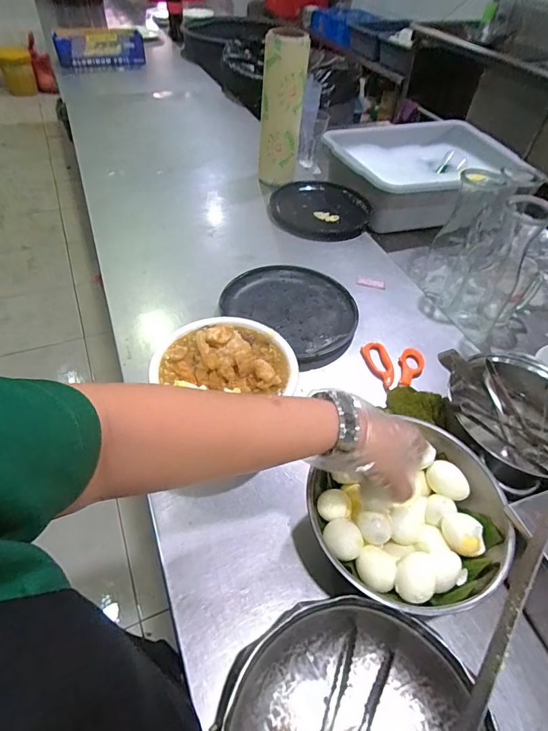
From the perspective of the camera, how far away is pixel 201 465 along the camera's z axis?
0.35 m

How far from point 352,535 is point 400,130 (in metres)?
1.32

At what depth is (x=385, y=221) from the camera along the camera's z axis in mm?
1139

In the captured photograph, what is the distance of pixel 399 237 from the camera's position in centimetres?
114.5

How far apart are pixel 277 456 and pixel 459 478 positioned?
27.6cm

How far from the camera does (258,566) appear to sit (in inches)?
18.99

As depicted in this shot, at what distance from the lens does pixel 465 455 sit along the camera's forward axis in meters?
0.53

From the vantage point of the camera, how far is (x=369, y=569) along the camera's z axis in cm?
43.4

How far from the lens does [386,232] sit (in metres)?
1.16

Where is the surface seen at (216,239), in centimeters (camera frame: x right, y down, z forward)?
(-13.3, -29.0, 95.3)

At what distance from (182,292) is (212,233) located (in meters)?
0.23

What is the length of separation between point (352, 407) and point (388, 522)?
0.475 feet

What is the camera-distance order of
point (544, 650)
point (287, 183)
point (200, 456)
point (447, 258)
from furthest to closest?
1. point (287, 183)
2. point (447, 258)
3. point (544, 650)
4. point (200, 456)

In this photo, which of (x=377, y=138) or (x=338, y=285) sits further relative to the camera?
(x=377, y=138)

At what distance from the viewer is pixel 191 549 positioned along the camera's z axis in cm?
48.6

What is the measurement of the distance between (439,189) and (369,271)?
368 millimetres

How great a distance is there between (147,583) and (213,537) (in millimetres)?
987

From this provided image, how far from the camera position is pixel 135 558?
1.30 meters

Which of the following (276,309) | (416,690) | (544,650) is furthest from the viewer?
(276,309)

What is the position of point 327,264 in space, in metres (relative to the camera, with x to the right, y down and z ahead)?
(0.117, -0.219, 0.900)

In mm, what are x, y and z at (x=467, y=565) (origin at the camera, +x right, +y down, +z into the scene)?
(211, 218, 452)

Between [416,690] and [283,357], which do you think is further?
[283,357]

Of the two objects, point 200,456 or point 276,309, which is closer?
point 200,456
